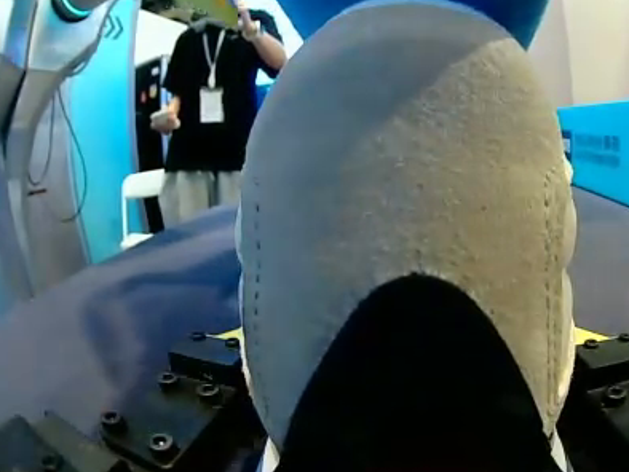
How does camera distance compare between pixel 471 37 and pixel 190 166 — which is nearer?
pixel 471 37

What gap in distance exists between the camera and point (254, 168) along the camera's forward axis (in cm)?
7.0

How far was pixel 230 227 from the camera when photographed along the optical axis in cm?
44.6

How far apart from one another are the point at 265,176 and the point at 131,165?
9.277 ft

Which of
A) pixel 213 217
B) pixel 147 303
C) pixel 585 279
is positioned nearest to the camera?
pixel 585 279

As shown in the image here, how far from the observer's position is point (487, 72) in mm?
52

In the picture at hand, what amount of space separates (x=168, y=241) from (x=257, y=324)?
1.257ft

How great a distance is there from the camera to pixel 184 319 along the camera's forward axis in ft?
0.70

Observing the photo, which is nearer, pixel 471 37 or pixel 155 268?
pixel 471 37

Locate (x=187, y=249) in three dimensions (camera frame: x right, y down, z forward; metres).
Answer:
(-0.148, 0.018, 0.370)

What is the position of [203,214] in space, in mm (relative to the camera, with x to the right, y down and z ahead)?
(-192, -31, 556)

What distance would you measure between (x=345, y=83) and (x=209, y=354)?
79 millimetres

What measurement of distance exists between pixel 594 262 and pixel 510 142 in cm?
21.9

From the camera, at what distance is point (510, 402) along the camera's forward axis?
0.160ft

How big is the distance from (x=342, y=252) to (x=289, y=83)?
0.119ft

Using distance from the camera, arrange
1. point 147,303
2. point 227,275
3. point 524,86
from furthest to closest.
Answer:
point 227,275
point 147,303
point 524,86

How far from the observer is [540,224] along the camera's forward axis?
2.06 inches

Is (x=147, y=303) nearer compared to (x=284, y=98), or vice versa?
(x=284, y=98)

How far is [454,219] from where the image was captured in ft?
0.18

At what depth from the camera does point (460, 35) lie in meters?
0.05

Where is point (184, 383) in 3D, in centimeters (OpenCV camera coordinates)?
(-3.9, 4.1, 8.4)

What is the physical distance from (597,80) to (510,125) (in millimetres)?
2021

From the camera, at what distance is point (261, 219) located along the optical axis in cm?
6.8
